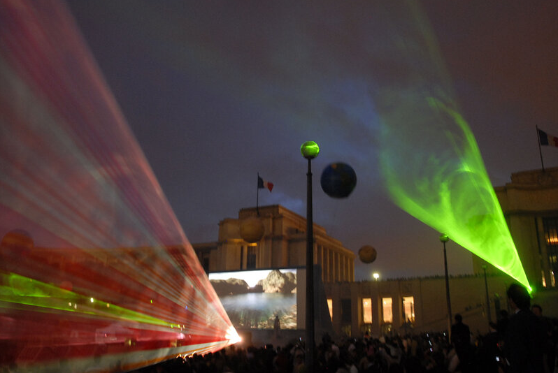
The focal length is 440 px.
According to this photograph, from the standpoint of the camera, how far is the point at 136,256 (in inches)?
2340

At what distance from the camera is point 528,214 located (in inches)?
2064

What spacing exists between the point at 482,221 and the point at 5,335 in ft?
160

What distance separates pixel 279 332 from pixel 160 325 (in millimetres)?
10636

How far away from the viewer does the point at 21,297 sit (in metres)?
28.0

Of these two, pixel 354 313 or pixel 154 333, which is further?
pixel 354 313

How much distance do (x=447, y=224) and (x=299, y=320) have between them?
3378cm

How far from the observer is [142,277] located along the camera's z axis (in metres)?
51.9

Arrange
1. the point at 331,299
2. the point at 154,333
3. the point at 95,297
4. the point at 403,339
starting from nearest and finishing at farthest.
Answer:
the point at 403,339 → the point at 154,333 → the point at 95,297 → the point at 331,299

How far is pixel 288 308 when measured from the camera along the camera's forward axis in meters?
31.5

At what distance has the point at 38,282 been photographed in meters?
38.2

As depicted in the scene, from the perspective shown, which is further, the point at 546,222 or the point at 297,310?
the point at 546,222

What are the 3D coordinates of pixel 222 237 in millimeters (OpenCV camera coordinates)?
(-8939, 8035, 70185)

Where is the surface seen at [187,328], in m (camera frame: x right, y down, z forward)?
(-7.36, 11.47, 35.64)

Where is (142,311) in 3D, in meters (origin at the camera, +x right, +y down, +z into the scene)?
(-12.82, 11.76, 41.59)

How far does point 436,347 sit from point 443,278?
1312 inches

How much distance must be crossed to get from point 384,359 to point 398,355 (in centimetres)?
157

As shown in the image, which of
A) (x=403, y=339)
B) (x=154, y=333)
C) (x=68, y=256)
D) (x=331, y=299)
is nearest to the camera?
(x=403, y=339)

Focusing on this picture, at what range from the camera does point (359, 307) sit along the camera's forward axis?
49813 mm

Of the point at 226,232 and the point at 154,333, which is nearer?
the point at 154,333

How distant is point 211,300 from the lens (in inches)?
1459

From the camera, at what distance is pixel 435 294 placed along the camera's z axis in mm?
46137

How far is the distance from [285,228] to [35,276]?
3694 centimetres
